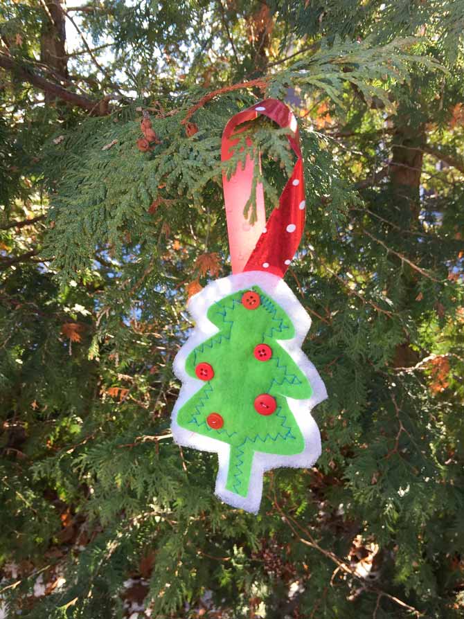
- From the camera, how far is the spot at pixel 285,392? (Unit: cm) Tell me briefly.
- Looks like 43.0 cm.
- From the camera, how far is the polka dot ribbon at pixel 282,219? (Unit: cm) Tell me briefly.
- Looks like 42.7 cm.
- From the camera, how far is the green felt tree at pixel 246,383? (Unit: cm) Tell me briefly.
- Looks like 43.5 cm.
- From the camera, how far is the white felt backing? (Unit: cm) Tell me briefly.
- Looks like 43.0 cm.
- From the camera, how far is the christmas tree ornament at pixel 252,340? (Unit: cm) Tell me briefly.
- Looks like 43.1 cm.
